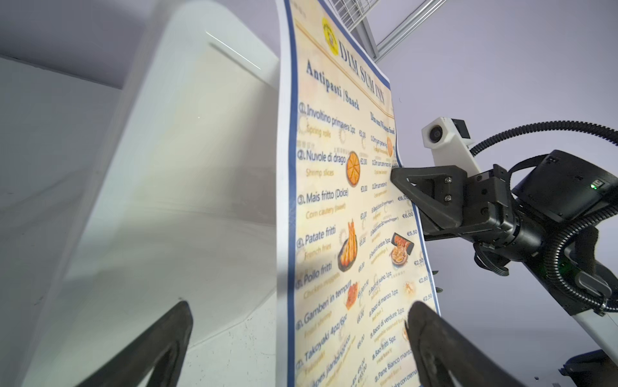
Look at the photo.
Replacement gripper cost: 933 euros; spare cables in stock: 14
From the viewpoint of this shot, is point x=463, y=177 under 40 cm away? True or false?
True.
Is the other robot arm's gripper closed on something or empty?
It is closed on the edge of the menu.
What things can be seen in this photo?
Printed menu, robot arm with gripper, white panel, dark gripper fingers
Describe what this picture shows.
A black and white robot arm holds the edge of a printed dim sum menu in its gripper, beside a white panel and seen from below by another gripper's camera.
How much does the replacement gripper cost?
The replacement gripper costs 933 euros.
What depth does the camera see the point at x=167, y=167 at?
8.4 cm, roughly.
